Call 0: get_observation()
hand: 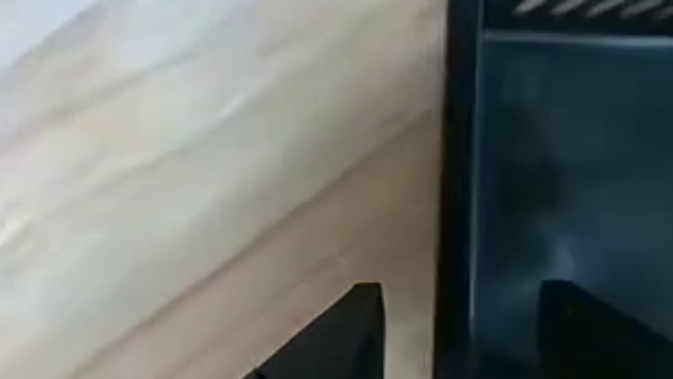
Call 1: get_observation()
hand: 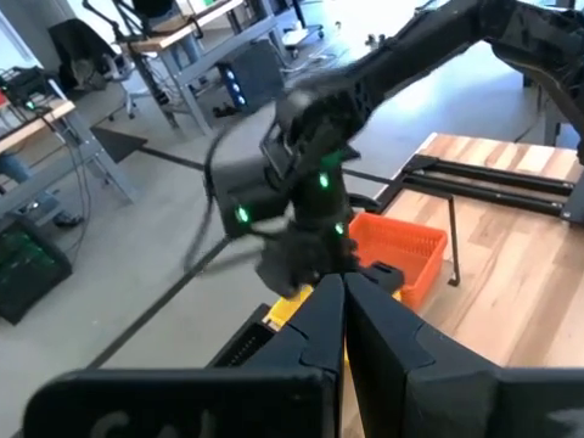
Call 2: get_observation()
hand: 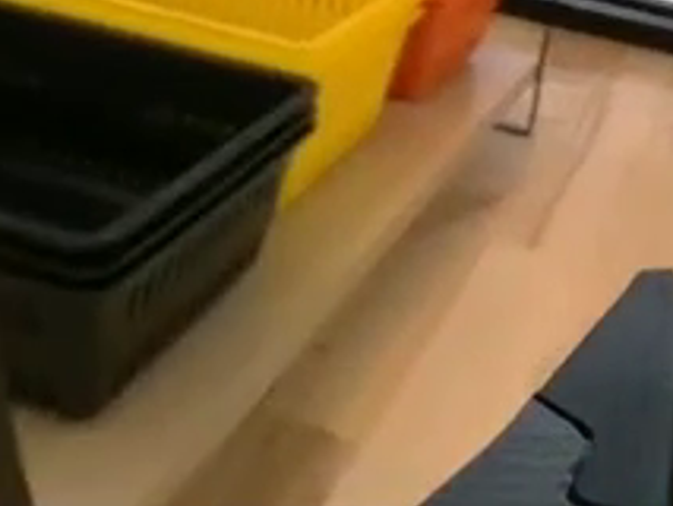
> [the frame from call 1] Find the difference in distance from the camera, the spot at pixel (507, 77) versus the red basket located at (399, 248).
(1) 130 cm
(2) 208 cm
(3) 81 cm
2
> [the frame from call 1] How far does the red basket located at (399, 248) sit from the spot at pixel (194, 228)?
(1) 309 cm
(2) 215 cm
2
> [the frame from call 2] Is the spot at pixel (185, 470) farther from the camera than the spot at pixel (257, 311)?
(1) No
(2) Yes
1
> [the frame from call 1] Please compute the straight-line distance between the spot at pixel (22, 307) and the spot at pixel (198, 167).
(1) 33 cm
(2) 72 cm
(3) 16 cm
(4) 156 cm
4
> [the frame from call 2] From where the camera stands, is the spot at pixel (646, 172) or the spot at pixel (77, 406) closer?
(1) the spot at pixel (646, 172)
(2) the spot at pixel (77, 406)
2
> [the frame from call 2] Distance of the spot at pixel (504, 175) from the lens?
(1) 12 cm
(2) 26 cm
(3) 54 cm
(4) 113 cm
3
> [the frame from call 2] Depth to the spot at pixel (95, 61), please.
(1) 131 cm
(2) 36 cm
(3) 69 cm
2
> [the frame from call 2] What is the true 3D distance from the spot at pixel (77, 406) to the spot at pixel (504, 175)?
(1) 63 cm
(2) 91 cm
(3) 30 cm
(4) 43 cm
3
